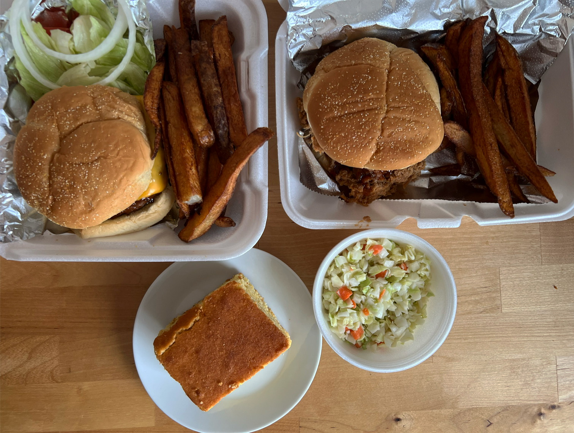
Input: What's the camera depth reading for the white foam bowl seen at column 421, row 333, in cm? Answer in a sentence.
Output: The range from the camera to the white foam bowl seen at column 421, row 333 is 38.0 centimeters.
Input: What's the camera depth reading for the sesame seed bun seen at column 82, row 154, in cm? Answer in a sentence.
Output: The range from the camera to the sesame seed bun seen at column 82, row 154 is 31.0 centimeters.
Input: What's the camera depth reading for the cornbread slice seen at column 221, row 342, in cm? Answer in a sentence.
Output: The range from the camera to the cornbread slice seen at column 221, row 342 is 38.1 centimeters.
